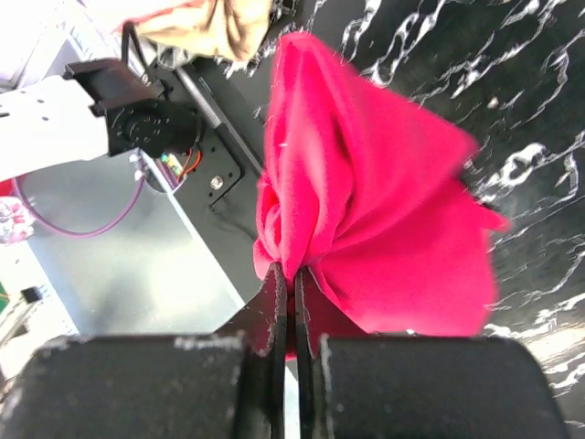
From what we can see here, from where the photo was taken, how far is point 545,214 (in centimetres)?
32.2

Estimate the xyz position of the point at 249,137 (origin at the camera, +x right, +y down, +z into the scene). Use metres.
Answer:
(-0.057, -0.105, 0.438)

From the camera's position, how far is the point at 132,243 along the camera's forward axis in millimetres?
541

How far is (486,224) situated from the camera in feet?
1.107

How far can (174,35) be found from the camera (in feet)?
1.332

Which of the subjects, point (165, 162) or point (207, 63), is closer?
point (207, 63)

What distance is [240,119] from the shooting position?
44.0cm

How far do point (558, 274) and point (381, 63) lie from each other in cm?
26.2

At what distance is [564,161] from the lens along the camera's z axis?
1.019 feet

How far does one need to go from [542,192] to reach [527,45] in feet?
0.426

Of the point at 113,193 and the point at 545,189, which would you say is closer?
the point at 545,189

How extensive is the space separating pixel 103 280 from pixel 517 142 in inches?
23.59

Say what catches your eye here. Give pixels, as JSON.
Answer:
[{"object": "cloth", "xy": [366, 202]}]

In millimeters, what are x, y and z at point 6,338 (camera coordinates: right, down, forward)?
(-570, 227, 697)

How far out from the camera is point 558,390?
1.109 feet

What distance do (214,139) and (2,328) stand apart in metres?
0.610

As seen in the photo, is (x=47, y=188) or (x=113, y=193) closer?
(x=113, y=193)

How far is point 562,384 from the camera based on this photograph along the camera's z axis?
0.335 meters
